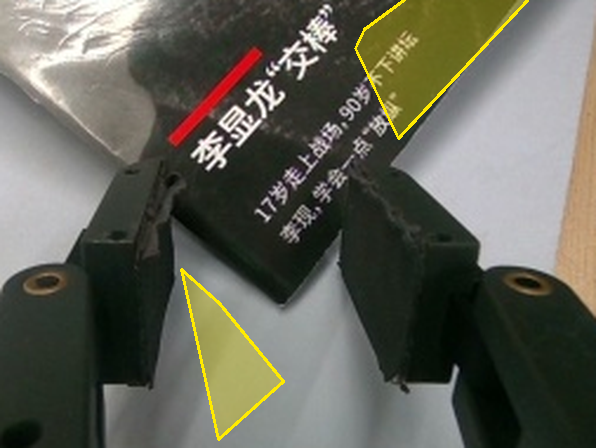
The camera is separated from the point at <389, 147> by 112 millimetres.
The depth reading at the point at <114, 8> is 100 millimetres.
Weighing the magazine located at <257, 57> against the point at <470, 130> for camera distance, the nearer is the magazine located at <257, 57>.
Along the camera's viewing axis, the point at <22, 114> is 107 millimetres out.
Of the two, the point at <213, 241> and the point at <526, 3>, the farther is the point at <526, 3>.
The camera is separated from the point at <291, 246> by 101 millimetres.
